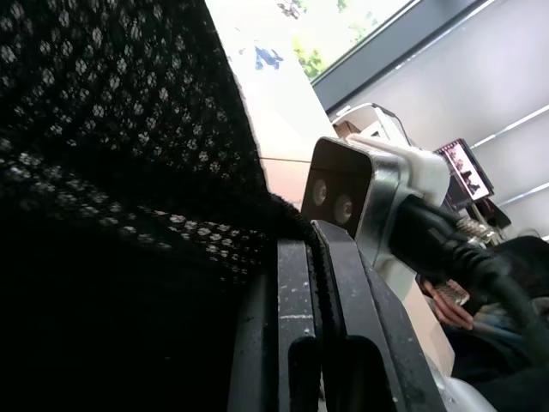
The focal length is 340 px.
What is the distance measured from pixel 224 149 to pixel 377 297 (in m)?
0.05

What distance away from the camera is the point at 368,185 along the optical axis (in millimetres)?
124

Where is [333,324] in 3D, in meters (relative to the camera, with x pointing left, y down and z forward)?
(-0.011, 0.021, 0.062)

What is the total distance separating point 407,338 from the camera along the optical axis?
0.06 metres

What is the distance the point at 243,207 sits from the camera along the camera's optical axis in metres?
0.08

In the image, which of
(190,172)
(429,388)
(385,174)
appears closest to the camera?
(429,388)

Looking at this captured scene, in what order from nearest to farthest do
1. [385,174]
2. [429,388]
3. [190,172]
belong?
[429,388], [190,172], [385,174]

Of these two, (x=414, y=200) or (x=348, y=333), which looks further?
(x=414, y=200)

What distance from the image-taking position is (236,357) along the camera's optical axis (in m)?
0.06

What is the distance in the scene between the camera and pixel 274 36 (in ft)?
2.18

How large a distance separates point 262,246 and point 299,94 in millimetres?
591

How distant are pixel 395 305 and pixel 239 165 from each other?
0.05m

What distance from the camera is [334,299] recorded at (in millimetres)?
64

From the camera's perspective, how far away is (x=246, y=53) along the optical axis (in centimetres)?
52.1

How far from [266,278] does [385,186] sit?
7.5 centimetres

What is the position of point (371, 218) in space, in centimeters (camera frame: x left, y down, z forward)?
(-3.6, 0.4, 12.8)

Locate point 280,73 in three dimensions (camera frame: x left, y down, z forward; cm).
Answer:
(-0.9, -23.7, 60.0)

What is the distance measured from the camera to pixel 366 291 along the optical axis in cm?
6.5

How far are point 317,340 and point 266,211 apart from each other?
3.3 cm

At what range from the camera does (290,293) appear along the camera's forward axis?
0.208 feet

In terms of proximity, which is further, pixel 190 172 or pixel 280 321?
pixel 190 172

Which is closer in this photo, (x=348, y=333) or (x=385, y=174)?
(x=348, y=333)

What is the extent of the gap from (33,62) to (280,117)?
443 mm
